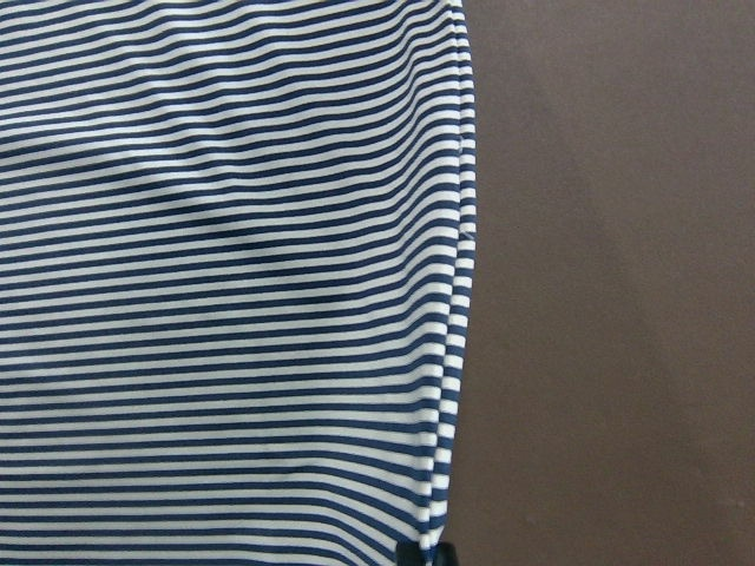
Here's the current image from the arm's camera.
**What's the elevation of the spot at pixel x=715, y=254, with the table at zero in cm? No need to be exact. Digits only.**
0

